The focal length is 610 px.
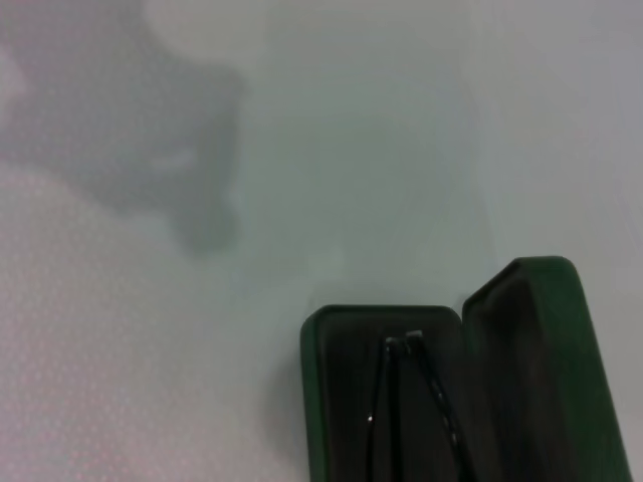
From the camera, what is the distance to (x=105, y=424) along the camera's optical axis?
186 millimetres

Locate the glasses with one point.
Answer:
(393, 402)

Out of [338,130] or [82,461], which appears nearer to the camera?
[82,461]

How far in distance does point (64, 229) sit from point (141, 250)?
0.025 meters

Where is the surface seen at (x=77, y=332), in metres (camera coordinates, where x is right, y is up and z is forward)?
(-0.078, -0.028, 0.192)

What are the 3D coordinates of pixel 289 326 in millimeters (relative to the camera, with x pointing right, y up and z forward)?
(-14, -30, 217)

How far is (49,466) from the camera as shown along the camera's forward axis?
17.8 cm

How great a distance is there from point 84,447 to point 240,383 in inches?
1.97

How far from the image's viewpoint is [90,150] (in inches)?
8.38

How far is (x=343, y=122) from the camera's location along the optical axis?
0.837 feet

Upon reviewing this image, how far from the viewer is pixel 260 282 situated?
21.9cm

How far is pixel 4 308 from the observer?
0.616 feet

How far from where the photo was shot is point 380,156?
256 millimetres

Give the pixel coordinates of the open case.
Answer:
[332, 402]

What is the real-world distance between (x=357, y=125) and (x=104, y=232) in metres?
0.111

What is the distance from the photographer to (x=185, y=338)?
20.3 centimetres

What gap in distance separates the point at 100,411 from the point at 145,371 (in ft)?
0.056
